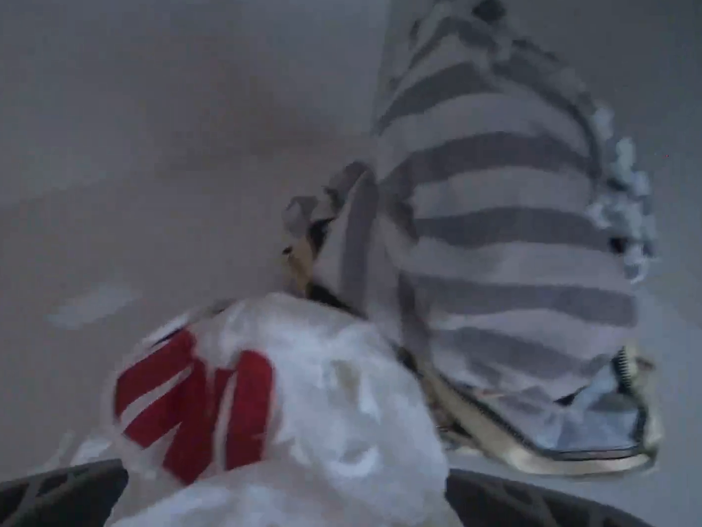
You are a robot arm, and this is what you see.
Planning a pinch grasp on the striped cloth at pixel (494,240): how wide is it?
5.4 inches

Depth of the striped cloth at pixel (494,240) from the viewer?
7.1 inches

